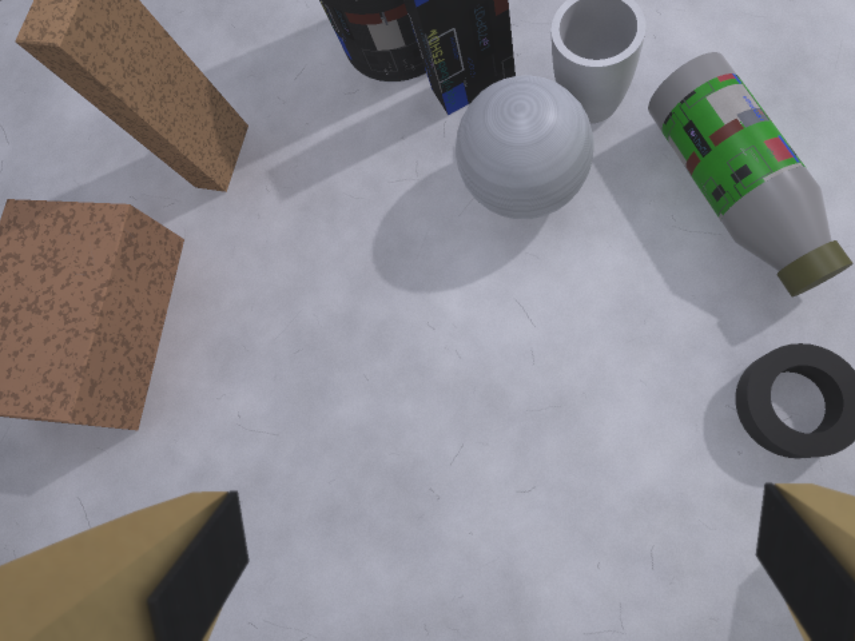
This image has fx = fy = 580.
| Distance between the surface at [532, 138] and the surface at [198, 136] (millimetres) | 192 mm |
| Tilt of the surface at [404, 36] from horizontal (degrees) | 90 degrees |
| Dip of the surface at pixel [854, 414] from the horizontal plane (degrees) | 0 degrees |
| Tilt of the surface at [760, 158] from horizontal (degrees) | 6 degrees |
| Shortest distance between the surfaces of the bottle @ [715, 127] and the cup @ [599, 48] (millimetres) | 14 mm |
